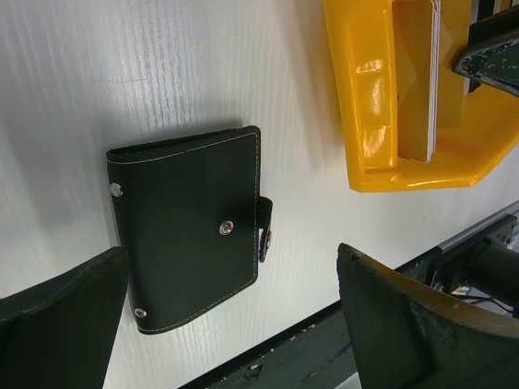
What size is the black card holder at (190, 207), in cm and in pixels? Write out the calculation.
True span: about 8.5 cm
Edges: (120, 244), (270, 217)
Span in pixels = sqrt((270 - 120)^2 + (244 - 217)^2) = 152 px
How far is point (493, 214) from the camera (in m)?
0.470
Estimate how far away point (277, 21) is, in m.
0.179
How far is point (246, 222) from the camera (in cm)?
20.5
